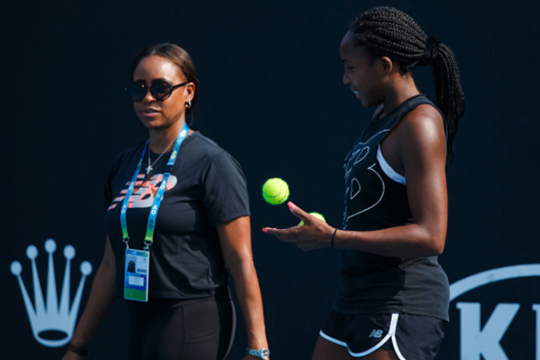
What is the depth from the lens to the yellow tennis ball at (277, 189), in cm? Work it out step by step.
Edges: (261, 191), (289, 191)
Physical size parallel to the image plane ≈ 7.0 cm
Size in the image = 289 − 261 = 28 px
Focal length ≈ 3620 px
Depth = focal length × physical size ÷ size in the image = 3620 × 7.0 ÷ 28 = 905.0 cm
